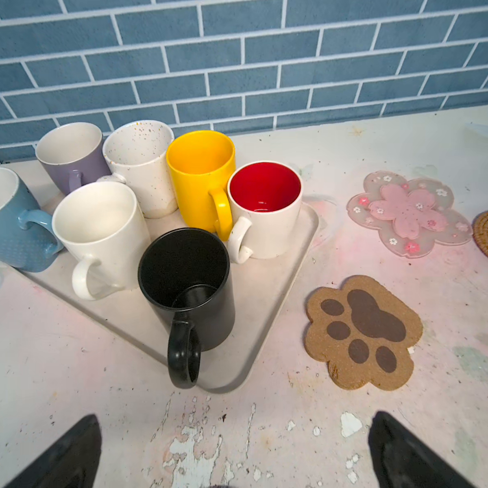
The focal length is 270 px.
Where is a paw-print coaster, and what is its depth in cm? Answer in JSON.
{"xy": [364, 329], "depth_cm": 29.9}
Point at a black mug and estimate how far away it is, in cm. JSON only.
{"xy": [185, 282], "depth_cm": 31.8}
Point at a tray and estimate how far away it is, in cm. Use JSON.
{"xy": [263, 278], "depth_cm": 33.8}
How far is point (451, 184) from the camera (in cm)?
41.4
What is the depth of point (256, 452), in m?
0.247
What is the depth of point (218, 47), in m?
0.435
